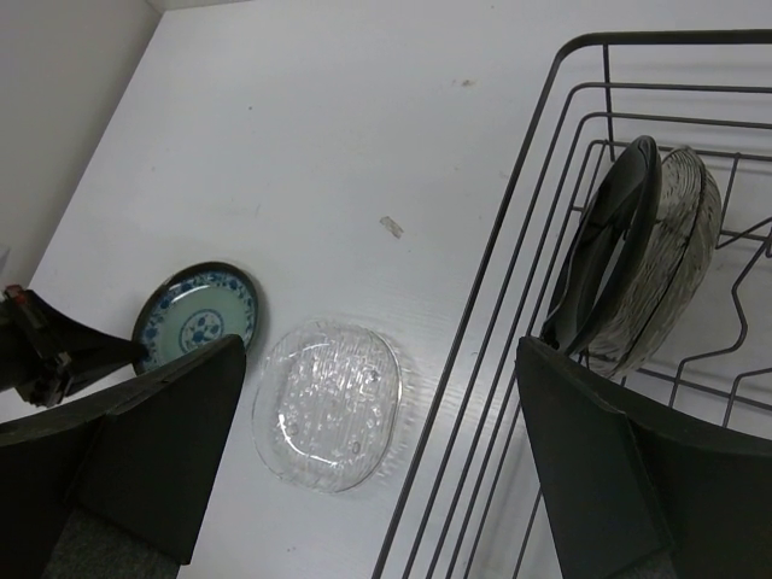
(1) Along the gripper's pointing direction, how far is the fingertip plane from the dish rack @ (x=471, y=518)? Reply in plain English.
Solution: The dish rack lies ahead of the gripper tips, along the gripper axis, by 1.2 centimetres.
(2) Sideways adjustment for the teal plate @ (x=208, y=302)? Reply in plain English.
Solution: I need to move sideways to line up with the teal plate, and the move is 20.0 centimetres to the left.
(3) What is the remaining forward travel for the fingers to reach the teal plate? Reply in plain English.
Solution: For the fingertips to be even with the teal plate, the arm must advance 23.3 centimetres.
(4) teleop check: sideways distance from claw to the dish rack? Reply in plain English.
Solution: Relative to the jaws, the side-to-side position of the dish rack is 6.1 centimetres to the right.
